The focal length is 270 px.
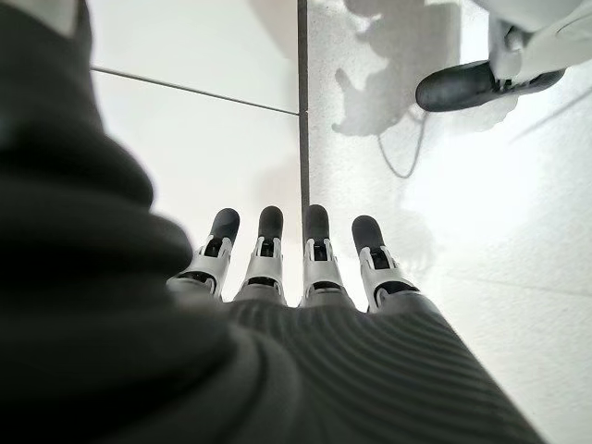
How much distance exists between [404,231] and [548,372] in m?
0.310

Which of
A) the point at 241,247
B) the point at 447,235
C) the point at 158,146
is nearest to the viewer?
the point at 158,146

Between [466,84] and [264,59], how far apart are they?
11.01 inches

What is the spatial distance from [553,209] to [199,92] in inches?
19.67

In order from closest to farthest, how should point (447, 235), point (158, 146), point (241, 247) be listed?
1. point (158, 146)
2. point (241, 247)
3. point (447, 235)

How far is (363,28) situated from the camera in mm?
457

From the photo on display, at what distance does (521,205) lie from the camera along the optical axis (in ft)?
1.322

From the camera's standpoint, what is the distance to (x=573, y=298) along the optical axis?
0.389m

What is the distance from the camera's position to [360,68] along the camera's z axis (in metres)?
0.477

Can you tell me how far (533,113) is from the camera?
0.373m

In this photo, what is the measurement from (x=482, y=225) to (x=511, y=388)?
29.0 cm

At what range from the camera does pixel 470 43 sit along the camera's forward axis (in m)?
0.390

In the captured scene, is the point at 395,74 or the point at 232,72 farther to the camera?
the point at 395,74

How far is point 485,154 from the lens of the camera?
1.356 feet

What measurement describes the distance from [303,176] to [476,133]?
0.883ft

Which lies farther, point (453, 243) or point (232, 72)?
point (453, 243)

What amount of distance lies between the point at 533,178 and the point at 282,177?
14.22 inches

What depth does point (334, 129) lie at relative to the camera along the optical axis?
1.710ft

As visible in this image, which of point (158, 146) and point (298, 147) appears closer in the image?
point (158, 146)

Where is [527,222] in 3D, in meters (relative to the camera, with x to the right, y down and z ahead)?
(0.380, -0.002, 0.403)

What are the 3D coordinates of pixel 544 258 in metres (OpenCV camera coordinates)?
(0.405, 0.051, 0.400)

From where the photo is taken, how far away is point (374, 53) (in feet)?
1.511

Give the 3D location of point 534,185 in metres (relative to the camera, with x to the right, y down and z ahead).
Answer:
(0.378, -0.056, 0.389)
